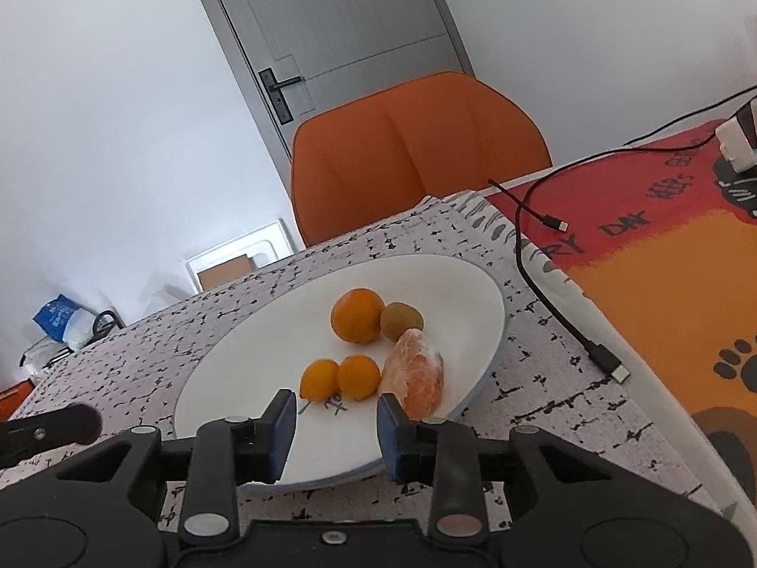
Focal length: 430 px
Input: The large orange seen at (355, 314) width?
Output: About 3.3cm
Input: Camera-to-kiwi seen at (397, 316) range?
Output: About 26.7cm
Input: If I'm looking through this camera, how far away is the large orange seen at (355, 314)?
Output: About 28.1cm
